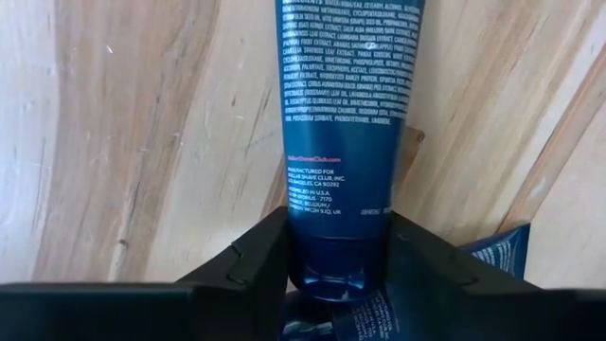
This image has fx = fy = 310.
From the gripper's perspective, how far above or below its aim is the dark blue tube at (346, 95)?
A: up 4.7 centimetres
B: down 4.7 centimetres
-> A
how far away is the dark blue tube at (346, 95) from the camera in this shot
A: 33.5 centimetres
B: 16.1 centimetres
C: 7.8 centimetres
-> C
